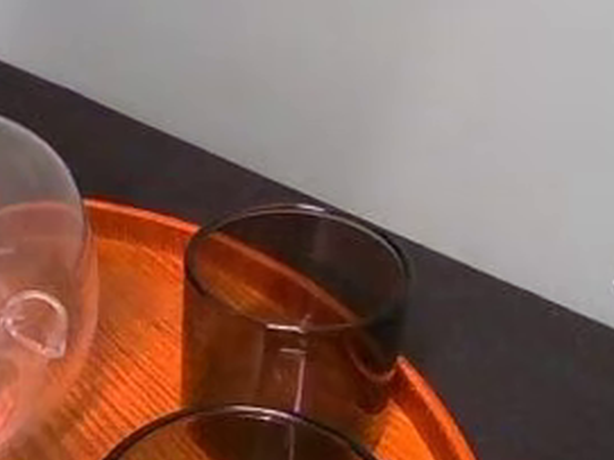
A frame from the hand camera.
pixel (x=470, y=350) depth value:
34cm.
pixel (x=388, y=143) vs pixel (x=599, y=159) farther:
Pixel (x=388, y=143).
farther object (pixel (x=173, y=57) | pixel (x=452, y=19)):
Pixel (x=173, y=57).
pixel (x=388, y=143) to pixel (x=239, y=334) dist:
19cm.
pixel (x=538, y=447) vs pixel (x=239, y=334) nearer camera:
Pixel (x=239, y=334).
